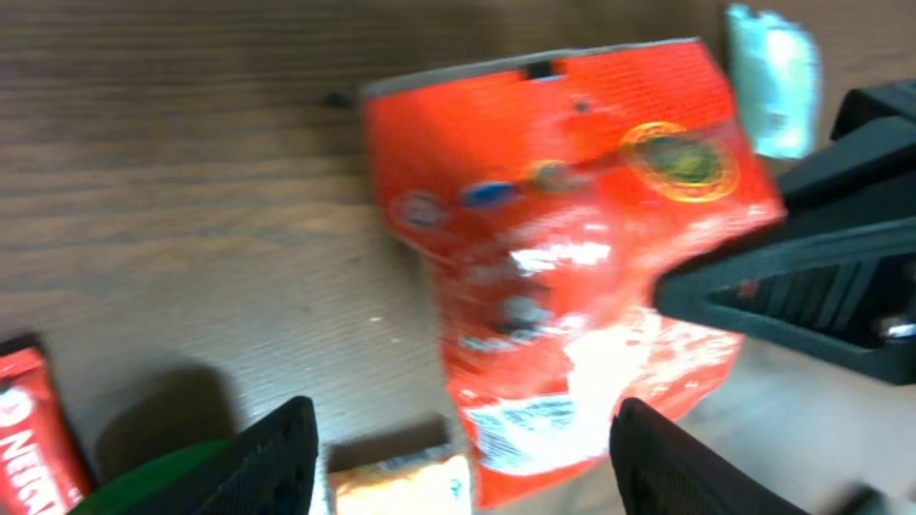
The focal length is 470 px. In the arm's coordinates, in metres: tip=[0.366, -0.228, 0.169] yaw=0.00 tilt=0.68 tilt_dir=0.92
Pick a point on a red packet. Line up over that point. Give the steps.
Red packet: at (29, 438)
Going straight down, the gripper lands at: (315, 337)
Gap right in the image ≈ -0.115 m
Gap up in the image ≈ -0.036 m
Image right, in the arm's axes = (cos(yaw), sin(yaw)) = (cos(0.00), sin(0.00)) = (1.000, 0.000)
Image up, in the arm's axes = (-sin(yaw), cos(yaw)) = (0.000, 1.000)
Move = gap right × image right + gap up × image up = -0.115 × (1.000, 0.000) + (-0.036) × (0.000, 1.000) = (-0.115, -0.036) m
Goal = tip + move = (0.366, -0.228) + (-0.115, -0.036) = (0.251, -0.264) m
Length of the move = √((-0.115)² + (-0.036)²) = 0.121 m
Lined up to begin with (within 0.02 m)? 0.121 ≥ 0.02, so no
